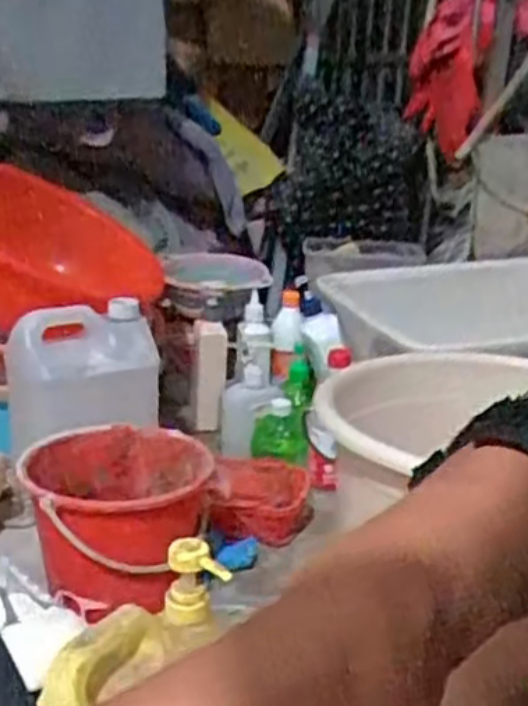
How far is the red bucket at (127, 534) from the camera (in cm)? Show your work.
Endpoints: (16, 478), (215, 478)
Real size ~ 21.8 cm
Size in pixels = 215 - 16 = 199 px
Focal length ~ 900 px
Depth = focal length * real size / size in pixels = 900 * 21.8 / 199 = 98.6 cm
